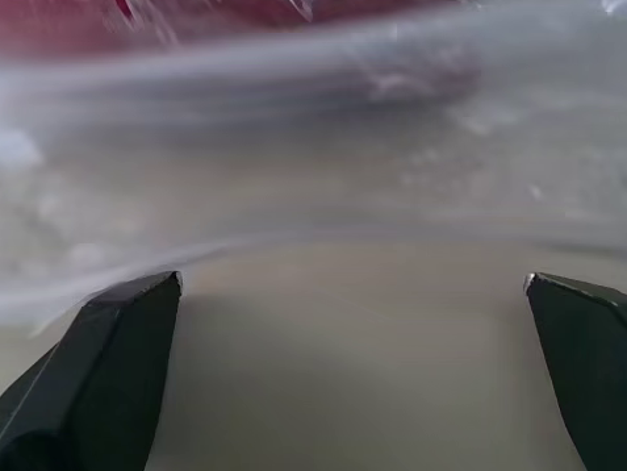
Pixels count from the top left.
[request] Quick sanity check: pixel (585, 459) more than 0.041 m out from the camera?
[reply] Yes
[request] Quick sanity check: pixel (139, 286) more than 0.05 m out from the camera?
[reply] Yes
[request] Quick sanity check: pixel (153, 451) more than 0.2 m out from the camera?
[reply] No
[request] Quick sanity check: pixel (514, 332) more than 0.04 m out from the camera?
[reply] Yes
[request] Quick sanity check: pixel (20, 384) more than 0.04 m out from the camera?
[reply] Yes
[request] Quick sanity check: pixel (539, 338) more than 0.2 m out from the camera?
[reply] No
